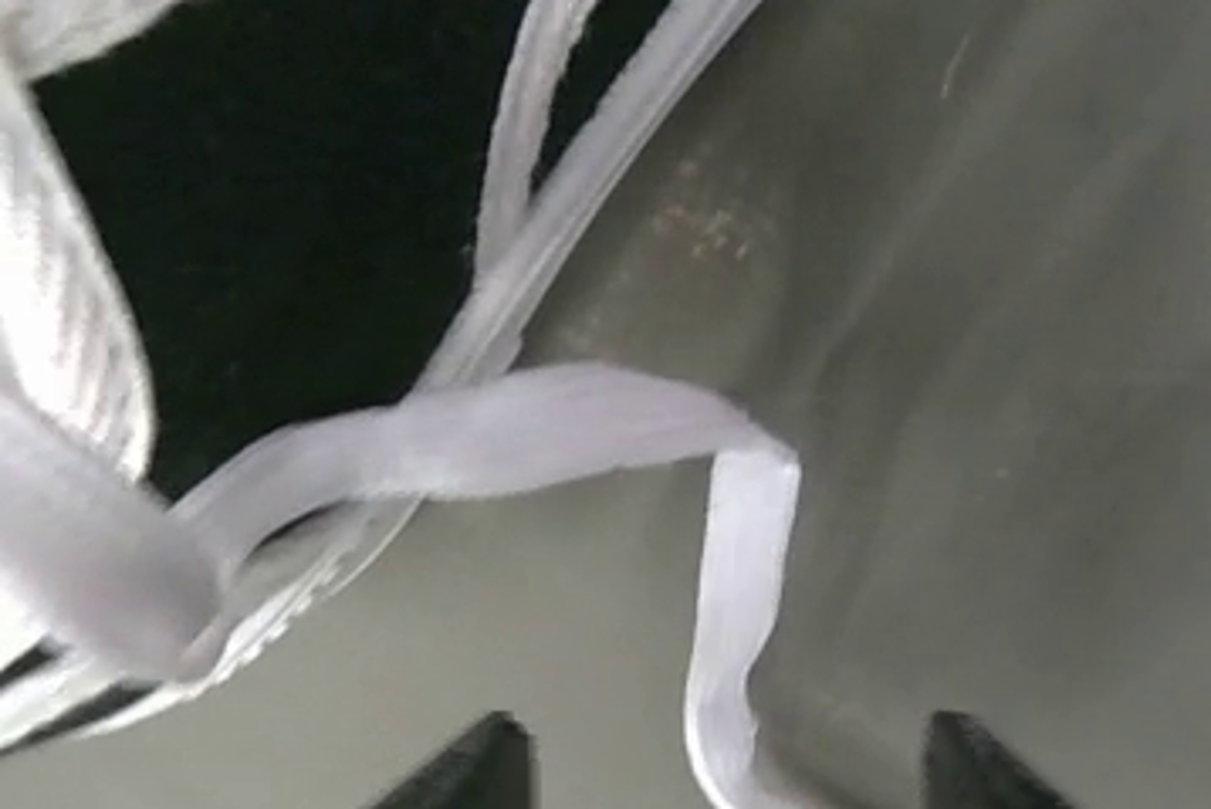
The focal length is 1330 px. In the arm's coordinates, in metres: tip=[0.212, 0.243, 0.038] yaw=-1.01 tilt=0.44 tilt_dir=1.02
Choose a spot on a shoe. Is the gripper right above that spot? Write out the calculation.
Shoe: pixel (160, 113)
Where the gripper would land: (759, 644)
Offset right in the image ≈ -0.024 m
Offset up in the image ≈ 0.073 m
Image right, in the arm's axes = (cos(yaw), sin(yaw)) = (cos(-1.01), sin(-1.01)) = (0.532, -0.847)
Image up, in the arm's axes = (-sin(yaw), cos(yaw)) = (0.847, 0.532)
Move = offset right · image right + offset up · image up = -0.024 · (0.532, -0.847) + 0.073 · (0.847, 0.532) = (0.049, 0.059) m
New position = tip + move = (0.212, 0.243) + (0.049, 0.059) = (0.261, 0.302) m
Length of the move = √(0.049² + 0.059²) = 0.077 m
Lined up (within 0.02 m)? 0.077 ≥ 0.02, so no
